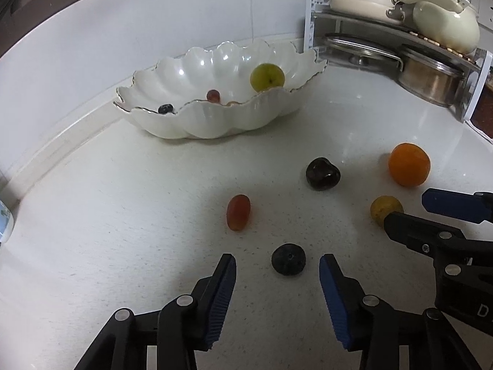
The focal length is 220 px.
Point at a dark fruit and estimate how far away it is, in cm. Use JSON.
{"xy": [288, 259], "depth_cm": 13.8}
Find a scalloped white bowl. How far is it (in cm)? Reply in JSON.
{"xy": [181, 82], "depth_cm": 30.9}
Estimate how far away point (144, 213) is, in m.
0.17
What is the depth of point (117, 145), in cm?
24.6
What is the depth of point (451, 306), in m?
0.06
